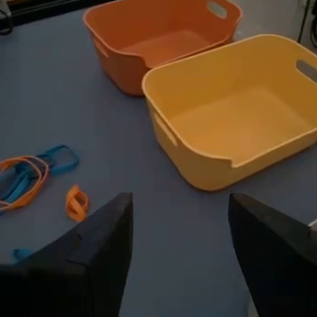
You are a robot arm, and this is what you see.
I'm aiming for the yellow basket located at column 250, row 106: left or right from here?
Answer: Easy: right.
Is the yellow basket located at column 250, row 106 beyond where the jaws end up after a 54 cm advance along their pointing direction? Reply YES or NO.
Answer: NO
